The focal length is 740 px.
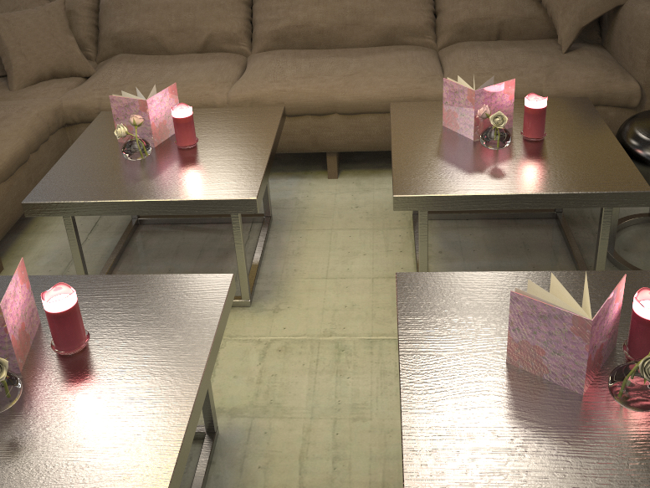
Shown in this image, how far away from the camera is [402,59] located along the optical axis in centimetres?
289

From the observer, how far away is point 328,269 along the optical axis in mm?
2399

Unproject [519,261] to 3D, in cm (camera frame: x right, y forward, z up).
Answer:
(62, 238, -5)

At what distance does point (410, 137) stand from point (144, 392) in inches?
47.1

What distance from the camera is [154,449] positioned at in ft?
4.14

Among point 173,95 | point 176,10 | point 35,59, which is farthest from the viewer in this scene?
point 176,10

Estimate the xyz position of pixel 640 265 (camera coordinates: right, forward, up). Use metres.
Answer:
(0.97, 2.32, -0.06)

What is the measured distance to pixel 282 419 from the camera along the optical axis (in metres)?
1.87

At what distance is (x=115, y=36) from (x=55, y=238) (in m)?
0.97

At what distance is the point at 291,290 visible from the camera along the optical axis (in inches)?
91.2

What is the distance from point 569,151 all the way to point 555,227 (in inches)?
19.3

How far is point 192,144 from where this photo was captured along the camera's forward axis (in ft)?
7.41

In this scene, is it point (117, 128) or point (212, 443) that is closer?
point (212, 443)

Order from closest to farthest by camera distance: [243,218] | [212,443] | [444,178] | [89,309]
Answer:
[89,309] < [212,443] < [444,178] < [243,218]

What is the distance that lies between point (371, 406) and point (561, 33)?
1.72 meters

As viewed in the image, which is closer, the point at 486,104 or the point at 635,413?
the point at 635,413

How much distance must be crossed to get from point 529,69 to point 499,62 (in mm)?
130

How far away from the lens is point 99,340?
151cm

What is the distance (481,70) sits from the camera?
272 cm

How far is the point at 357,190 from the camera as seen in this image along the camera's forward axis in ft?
9.30

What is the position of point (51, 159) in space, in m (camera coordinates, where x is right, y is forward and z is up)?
(-1.02, 2.72, 0.31)

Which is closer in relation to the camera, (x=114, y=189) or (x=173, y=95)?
(x=114, y=189)

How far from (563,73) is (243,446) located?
1.77 m
